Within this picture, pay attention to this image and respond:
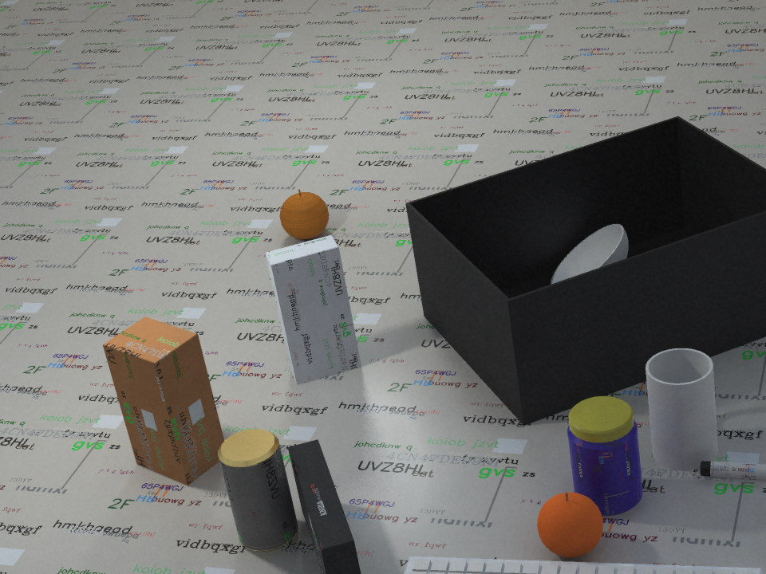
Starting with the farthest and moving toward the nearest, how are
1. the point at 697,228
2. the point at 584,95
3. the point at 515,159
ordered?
the point at 584,95 → the point at 515,159 → the point at 697,228

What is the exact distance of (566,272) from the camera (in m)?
2.068

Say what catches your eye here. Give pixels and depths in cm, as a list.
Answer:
- box [313,308]: 191.2 cm
- can [258,489]: 163.0 cm

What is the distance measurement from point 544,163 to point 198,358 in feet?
1.798

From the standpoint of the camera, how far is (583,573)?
5.054 feet

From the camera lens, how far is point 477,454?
177.0cm

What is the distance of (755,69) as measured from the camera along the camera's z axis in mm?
2586

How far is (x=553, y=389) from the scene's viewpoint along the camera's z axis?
1.798 meters

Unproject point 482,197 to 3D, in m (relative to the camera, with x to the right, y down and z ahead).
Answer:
(0.129, -0.116, 2.006)

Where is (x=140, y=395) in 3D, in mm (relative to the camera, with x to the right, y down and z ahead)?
(-279, 124, 1772)

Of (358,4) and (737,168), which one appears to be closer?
(737,168)

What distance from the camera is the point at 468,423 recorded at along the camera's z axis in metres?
1.824

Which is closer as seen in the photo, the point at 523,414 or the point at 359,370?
the point at 523,414

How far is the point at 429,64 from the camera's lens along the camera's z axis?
9.279 feet

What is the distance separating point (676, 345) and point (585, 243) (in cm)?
27.8

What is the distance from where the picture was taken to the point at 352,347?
1952mm

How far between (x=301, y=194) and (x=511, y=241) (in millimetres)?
379

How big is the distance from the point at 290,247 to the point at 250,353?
0.204 meters
